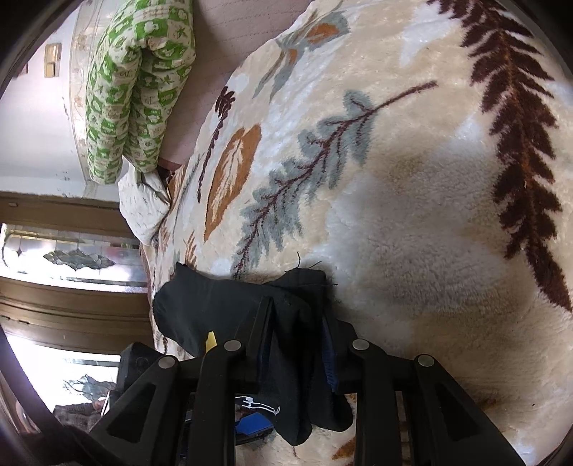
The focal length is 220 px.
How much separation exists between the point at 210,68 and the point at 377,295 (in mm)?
422

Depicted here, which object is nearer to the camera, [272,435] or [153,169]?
[272,435]

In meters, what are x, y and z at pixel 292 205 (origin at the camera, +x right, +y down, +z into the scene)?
(0.000, -0.027, 0.145)

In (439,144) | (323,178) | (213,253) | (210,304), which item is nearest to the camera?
(439,144)

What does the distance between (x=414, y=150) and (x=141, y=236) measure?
902 mm

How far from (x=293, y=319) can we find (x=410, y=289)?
0.057 meters

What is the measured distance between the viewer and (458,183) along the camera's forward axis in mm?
66

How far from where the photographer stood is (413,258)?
0.081 metres

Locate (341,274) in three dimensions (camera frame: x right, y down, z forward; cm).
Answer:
(2.5, 1.4, 11.0)

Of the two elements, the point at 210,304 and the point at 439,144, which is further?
the point at 210,304

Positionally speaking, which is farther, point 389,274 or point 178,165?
point 178,165

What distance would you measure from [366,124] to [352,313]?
0.326 ft

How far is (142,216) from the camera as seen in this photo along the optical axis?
0.613m

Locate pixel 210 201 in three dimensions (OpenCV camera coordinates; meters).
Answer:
(-0.116, -0.064, 0.294)

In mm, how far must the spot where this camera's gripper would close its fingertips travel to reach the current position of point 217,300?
99

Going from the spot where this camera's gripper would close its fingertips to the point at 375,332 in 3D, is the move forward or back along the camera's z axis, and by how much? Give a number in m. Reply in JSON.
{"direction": "back", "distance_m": 0.039}

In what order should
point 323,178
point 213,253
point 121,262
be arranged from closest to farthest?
point 323,178 < point 213,253 < point 121,262

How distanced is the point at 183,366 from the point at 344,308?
0.079 m

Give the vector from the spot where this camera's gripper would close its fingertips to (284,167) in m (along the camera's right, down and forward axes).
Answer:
(-0.007, -0.095, 0.028)

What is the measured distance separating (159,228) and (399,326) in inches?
31.74

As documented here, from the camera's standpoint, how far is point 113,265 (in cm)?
107.1

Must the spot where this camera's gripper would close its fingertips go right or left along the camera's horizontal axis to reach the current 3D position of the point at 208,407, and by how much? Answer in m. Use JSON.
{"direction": "left", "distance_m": 0.023}

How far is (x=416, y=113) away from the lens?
78 mm

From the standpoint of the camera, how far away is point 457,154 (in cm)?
6.5

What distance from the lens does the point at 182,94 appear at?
0.320m

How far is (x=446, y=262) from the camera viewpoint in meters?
0.069

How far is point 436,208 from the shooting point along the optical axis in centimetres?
7.4
